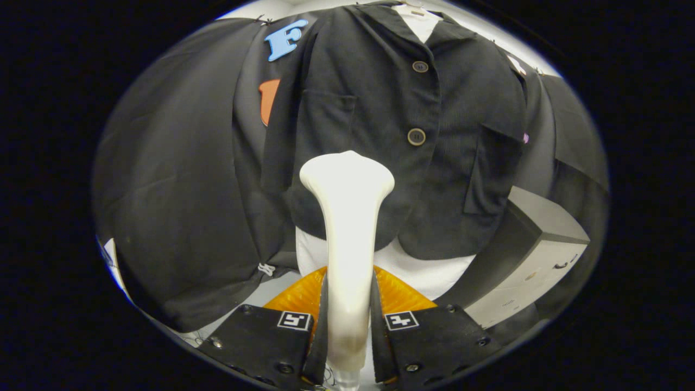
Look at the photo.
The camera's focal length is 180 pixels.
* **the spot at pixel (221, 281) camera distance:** 75.4cm.
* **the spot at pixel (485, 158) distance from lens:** 19.1cm.
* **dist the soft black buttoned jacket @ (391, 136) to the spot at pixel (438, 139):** 6.3cm.
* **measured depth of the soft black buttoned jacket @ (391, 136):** 20.7cm.
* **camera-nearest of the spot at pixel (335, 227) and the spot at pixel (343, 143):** The spot at pixel (335, 227).
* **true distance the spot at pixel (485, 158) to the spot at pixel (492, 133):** 4.6cm.
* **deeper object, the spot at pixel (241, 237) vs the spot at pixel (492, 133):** The spot at pixel (241, 237).
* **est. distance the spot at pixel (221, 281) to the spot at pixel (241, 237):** 37.3cm.
